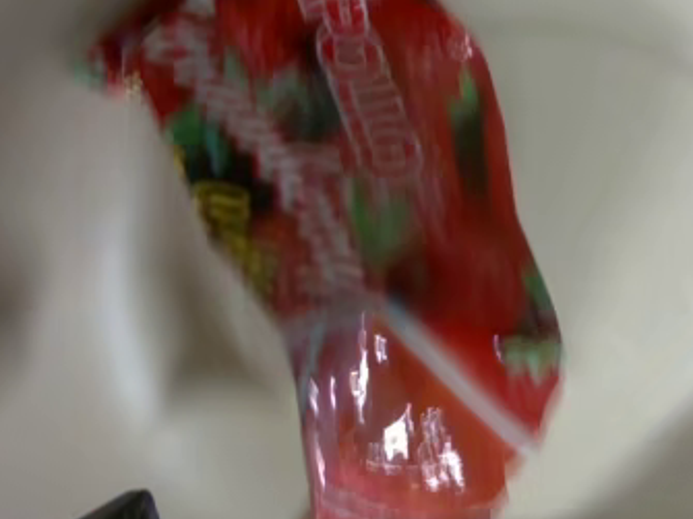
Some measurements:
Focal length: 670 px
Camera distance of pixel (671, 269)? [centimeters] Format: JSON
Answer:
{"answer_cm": 12.9}
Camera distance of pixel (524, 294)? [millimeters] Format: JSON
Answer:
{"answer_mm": 91}
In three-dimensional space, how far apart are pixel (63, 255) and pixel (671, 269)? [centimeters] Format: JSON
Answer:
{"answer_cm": 11.3}
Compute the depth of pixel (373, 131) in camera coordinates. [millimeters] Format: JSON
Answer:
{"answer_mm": 91}
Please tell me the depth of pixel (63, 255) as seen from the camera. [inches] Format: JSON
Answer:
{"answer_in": 4.8}
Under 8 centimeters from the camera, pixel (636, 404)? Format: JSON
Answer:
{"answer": false}
